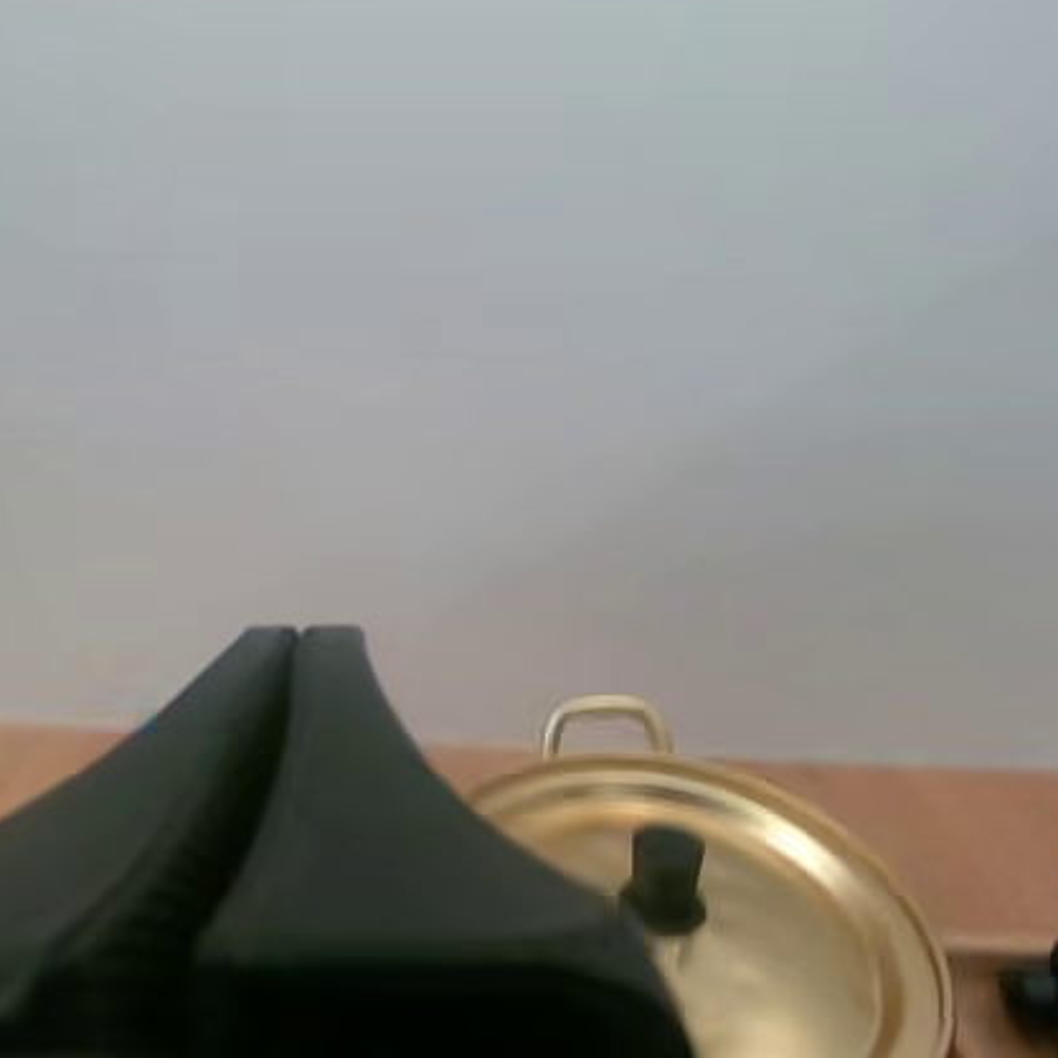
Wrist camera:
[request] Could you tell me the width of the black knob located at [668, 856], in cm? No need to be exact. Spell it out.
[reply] Two centimetres
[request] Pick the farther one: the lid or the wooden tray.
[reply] The wooden tray
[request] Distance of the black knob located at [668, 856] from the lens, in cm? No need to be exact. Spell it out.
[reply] Thirty-one centimetres
